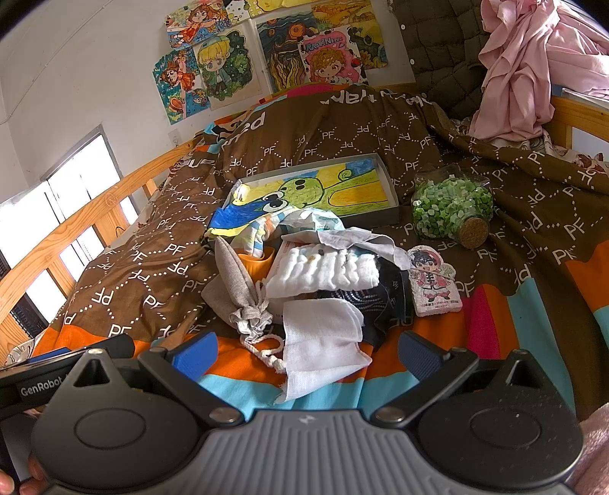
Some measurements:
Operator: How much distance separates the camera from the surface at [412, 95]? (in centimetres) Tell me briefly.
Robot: The distance between the lens and the surface at [412, 95] is 75.2 cm.
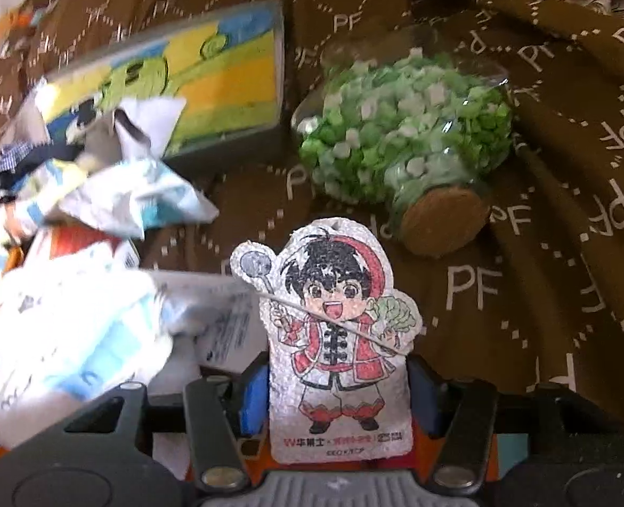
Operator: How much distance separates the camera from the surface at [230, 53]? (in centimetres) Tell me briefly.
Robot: The distance between the lens and the surface at [230, 53] is 41.3 cm.
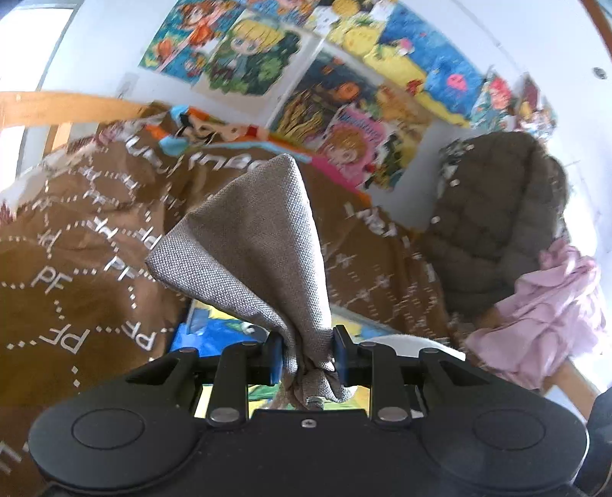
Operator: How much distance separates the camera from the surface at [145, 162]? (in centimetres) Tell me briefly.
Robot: The distance between the lens and the surface at [145, 162] is 47.6 cm.
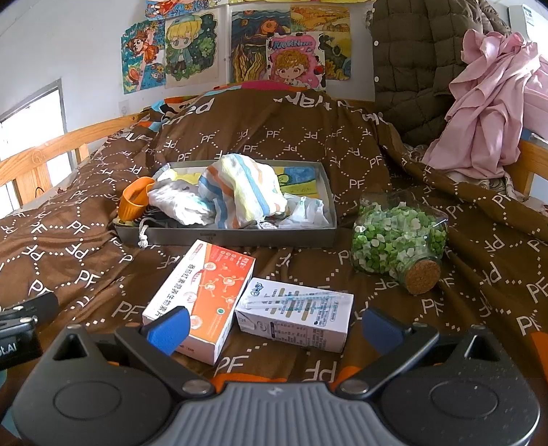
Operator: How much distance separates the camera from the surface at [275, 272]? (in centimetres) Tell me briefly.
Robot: The distance between the lens and the surface at [275, 272] is 34.9 cm.
